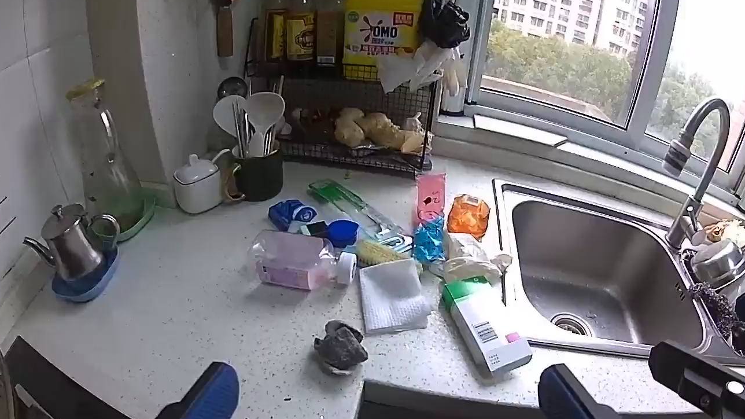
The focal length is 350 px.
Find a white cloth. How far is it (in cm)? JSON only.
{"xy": [394, 304], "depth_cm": 41.0}
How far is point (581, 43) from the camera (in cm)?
59.9
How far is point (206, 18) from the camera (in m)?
0.437
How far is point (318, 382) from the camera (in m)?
0.334
